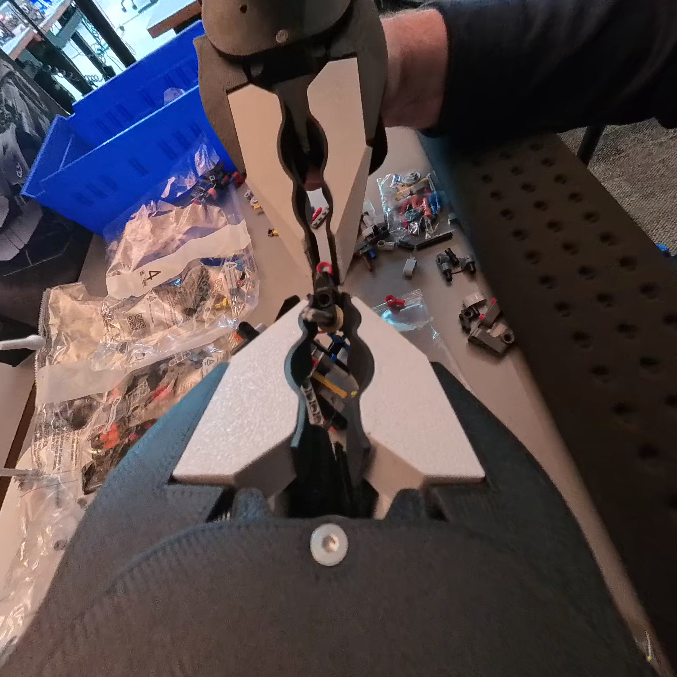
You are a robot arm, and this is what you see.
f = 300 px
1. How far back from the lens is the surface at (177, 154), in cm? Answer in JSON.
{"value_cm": 37.8}
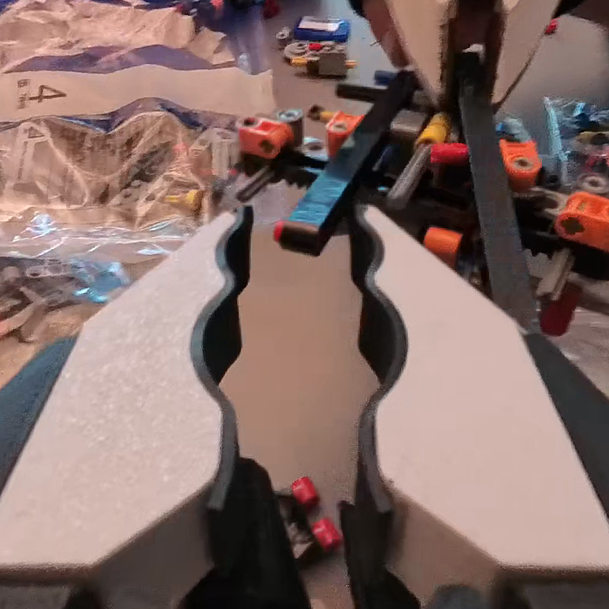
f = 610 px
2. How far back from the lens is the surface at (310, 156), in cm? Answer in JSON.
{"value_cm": 16.2}
